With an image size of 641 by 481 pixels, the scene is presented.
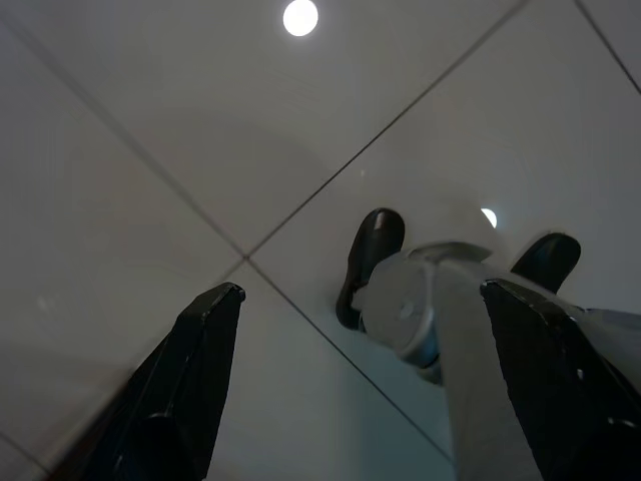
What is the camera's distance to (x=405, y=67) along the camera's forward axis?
58.3cm

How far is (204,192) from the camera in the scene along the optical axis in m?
0.611

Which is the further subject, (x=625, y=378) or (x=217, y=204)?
(x=217, y=204)

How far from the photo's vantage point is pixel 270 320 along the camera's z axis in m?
0.635

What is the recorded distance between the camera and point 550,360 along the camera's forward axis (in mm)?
79

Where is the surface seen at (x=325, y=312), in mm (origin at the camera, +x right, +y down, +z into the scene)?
(1, 117, 655)

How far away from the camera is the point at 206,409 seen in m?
0.080

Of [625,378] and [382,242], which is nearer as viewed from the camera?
[625,378]

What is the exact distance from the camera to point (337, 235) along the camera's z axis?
0.630 m

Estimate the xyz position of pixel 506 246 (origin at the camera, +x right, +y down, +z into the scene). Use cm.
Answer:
(28.6, 1.1, 64.1)

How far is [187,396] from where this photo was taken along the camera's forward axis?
0.071 metres

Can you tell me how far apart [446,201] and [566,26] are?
291 millimetres

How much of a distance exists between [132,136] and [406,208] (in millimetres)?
420

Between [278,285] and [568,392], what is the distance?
585 millimetres

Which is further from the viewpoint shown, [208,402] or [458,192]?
[458,192]

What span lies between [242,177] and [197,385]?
0.556 m

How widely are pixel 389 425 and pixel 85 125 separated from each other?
66.1 cm

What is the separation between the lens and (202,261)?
62.9cm

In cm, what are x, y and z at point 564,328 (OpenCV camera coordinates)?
(4.7, 1.7, 8.0)

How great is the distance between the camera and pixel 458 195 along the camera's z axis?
24.68 inches

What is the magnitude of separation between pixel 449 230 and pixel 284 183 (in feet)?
0.872
